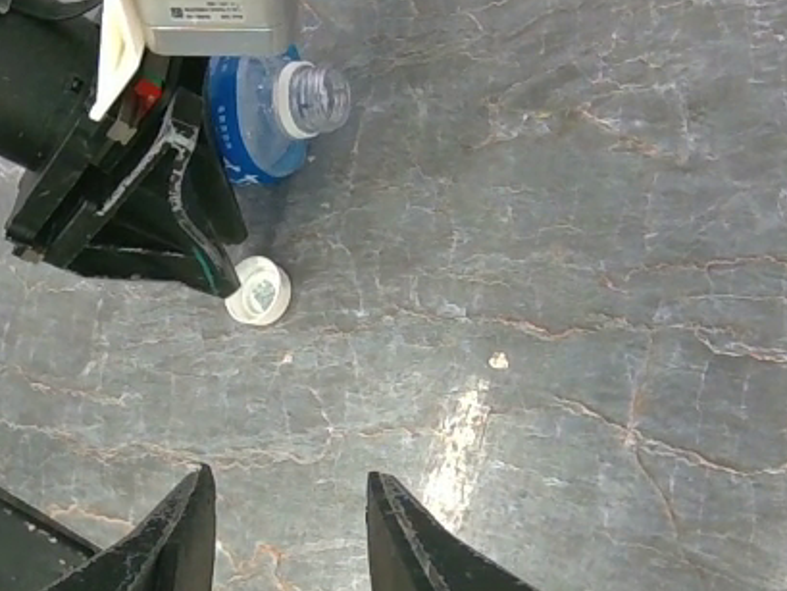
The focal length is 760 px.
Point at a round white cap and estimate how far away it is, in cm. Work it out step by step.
Position in the image: (262, 297)
Endpoints: (249, 325), (271, 261)
Size in pixels = √((271 - 249)² + (325 - 261)²) = 68 px
Actual size ≈ 3.2 cm
Distance = focal length × actual size / size in pixels = 760 × 3.2 / 68 = 35.8 cm
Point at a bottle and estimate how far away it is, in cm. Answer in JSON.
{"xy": [272, 102], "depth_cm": 31.9}
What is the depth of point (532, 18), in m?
0.312
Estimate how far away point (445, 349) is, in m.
0.311
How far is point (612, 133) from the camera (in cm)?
28.9
